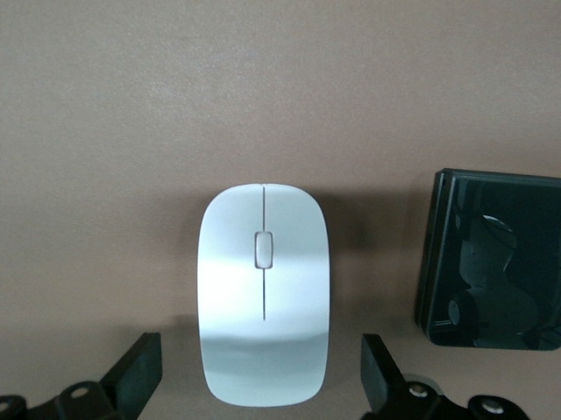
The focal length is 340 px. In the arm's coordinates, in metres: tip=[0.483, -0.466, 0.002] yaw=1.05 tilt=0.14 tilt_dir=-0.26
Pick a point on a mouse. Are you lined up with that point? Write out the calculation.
Mouse: at (263, 302)
Going straight down, the gripper lands at: (261, 342)
Offset right in the image: about 0.001 m
Offset up in the image: about 0.024 m
Image right, in the arm's axes = (cos(yaw), sin(yaw)) = (cos(1.05), sin(1.05)) = (0.498, 0.867)
Image up, in the arm's axes = (-sin(yaw), cos(yaw)) = (-0.867, 0.498)
Move = offset right * image right + offset up * image up = 0.001 * (0.498, 0.867) + 0.024 * (-0.867, 0.498) = (-0.020, 0.013) m
New position = tip + move = (0.483, -0.466) + (-0.020, 0.013) = (0.463, -0.453) m
Distance to move = sqrt((-0.020)^2 + 0.013^2) = 0.024 m
Lined up (within 0.02 m)? 0.024 >= 0.02, so no
